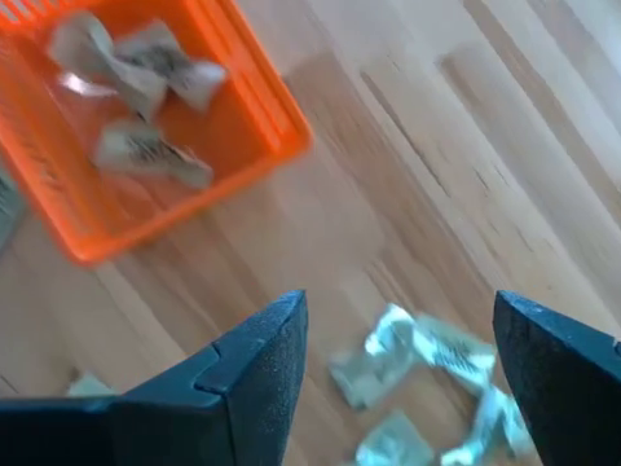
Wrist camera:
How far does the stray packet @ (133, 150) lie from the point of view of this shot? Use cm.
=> about 22.1 cm
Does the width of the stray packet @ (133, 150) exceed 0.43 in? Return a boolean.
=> true
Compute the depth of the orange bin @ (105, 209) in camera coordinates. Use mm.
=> about 218 mm
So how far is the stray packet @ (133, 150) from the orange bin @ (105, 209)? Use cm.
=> about 3.4 cm
